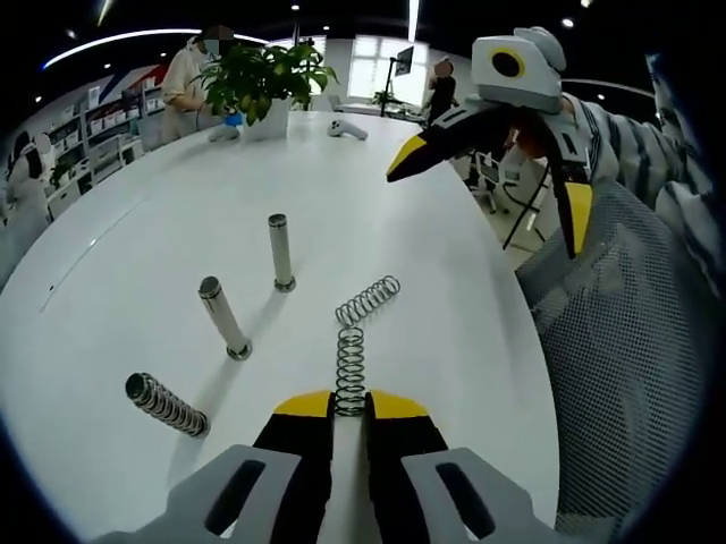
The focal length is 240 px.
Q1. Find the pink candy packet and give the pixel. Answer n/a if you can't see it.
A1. n/a

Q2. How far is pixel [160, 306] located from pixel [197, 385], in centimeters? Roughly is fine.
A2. 8 cm.

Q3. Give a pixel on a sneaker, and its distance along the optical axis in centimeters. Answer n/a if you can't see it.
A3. n/a

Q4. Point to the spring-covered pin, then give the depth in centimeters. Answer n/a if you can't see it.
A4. [167, 404], 7 cm

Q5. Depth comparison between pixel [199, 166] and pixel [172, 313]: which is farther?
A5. Pixel [199, 166].

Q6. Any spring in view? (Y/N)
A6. Y.

